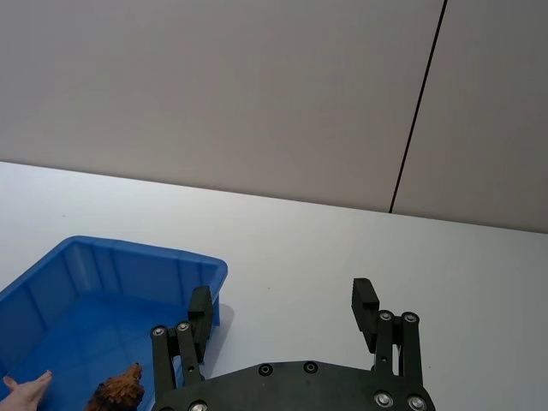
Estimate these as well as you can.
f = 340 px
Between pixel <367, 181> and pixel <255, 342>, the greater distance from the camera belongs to pixel <367, 181>.
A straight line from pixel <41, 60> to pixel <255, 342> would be 566 mm long.
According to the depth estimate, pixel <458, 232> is 532 mm from the camera.
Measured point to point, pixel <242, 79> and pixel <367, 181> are 259 mm apart.
